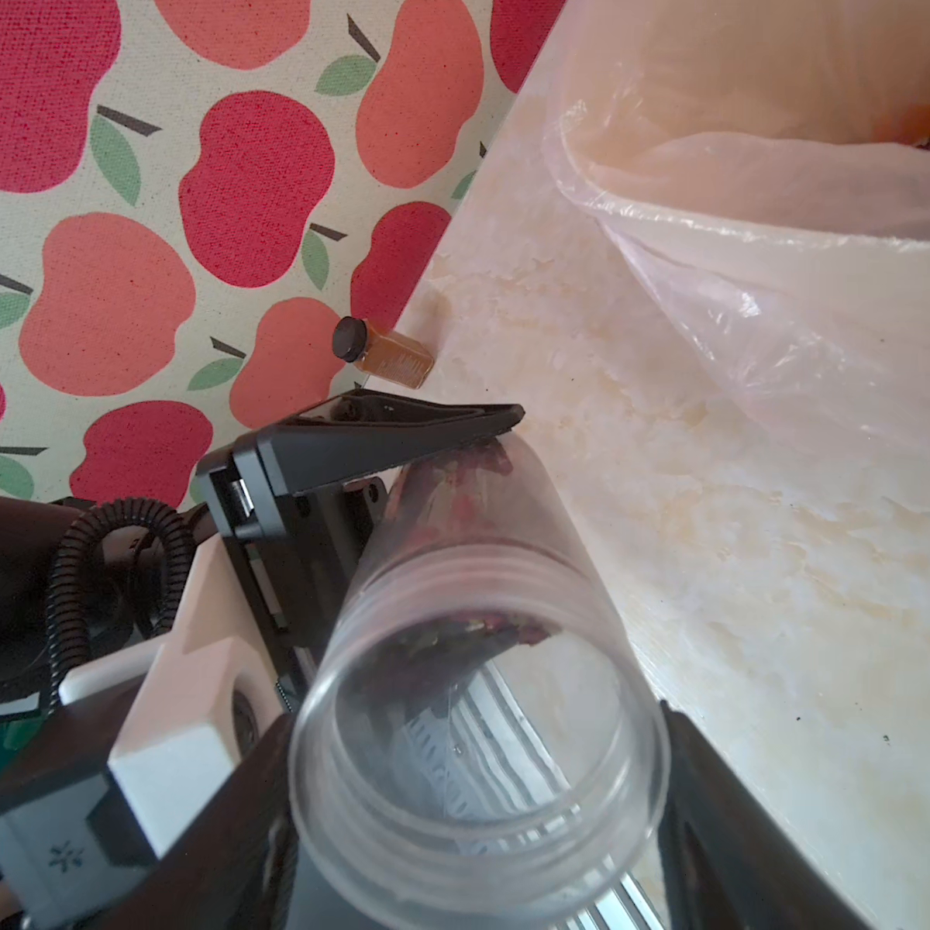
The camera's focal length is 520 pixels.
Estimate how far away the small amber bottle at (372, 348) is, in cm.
57.0
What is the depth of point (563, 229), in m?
0.507
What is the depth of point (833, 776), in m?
0.310
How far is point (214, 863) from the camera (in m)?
0.064
